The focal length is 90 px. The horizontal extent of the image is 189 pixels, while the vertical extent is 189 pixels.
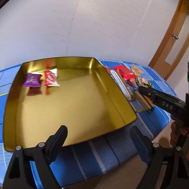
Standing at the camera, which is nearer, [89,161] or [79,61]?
[89,161]

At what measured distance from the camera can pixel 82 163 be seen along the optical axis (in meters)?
0.13

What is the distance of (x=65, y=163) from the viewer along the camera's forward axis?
0.13 meters

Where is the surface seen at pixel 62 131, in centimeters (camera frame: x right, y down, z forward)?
(-3.7, 4.2, 9.2)

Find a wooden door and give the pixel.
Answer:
(176, 43)

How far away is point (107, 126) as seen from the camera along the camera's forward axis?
208 millimetres

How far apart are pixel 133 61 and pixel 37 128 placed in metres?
0.74

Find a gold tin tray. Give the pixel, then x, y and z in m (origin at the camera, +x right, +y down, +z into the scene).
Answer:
(70,110), at (-0.060, 0.039, 0.213)

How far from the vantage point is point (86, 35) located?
376mm

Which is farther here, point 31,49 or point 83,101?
point 31,49

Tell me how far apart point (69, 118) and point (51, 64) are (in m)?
0.21

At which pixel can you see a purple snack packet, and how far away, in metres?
(32, 80), 0.211 metres

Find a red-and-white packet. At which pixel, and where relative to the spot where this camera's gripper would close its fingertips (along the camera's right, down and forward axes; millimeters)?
(51,78), offset (-139, -95, 123)

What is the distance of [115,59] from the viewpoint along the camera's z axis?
0.57 metres

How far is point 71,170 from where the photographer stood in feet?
0.39

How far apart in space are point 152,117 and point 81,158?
0.882 feet

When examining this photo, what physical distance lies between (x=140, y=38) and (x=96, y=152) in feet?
2.30

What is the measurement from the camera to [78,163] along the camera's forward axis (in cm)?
13.1

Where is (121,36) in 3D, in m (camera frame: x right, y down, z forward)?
(0.161, -0.354, 0.443)

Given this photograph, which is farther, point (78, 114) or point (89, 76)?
point (89, 76)

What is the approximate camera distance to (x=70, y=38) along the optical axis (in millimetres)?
359
